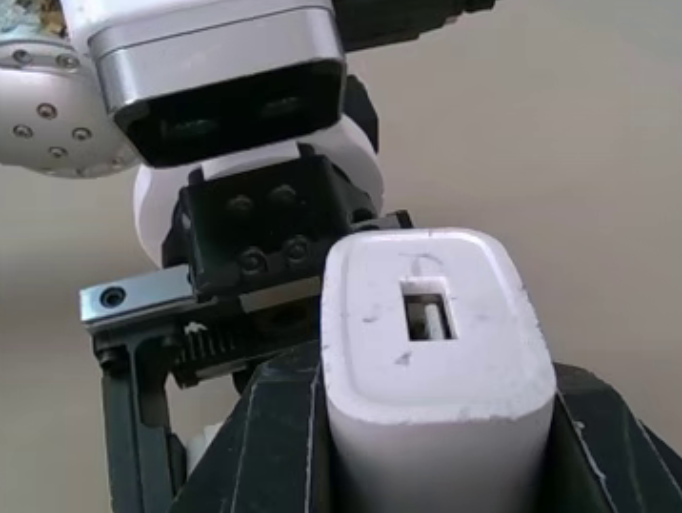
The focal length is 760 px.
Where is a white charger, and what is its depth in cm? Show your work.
Pixel: (429, 420)
Opposite edges: (338, 470), (542, 456)
Apparent size = √((542 - 338)² + (470 - 456)²) = 204 px
True size ≈ 1.9 cm
Distance from the camera = focal length · true size / apparent size = 760 · 1.9 / 204 = 7.1 cm
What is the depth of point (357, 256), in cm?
9.3
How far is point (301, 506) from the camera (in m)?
0.062
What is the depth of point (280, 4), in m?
0.112
